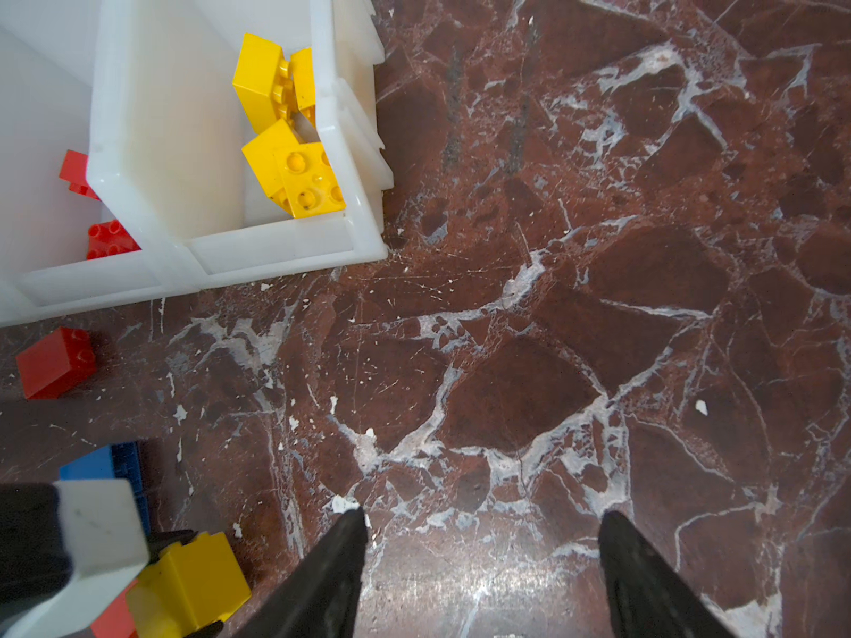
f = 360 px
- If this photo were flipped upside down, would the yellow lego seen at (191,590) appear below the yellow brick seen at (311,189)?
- No.
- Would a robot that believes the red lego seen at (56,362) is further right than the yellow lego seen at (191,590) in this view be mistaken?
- Yes.
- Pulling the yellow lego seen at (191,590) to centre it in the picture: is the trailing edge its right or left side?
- Left.
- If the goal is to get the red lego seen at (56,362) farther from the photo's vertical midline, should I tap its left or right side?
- Right.
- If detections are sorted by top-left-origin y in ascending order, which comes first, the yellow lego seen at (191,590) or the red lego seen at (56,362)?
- The red lego.
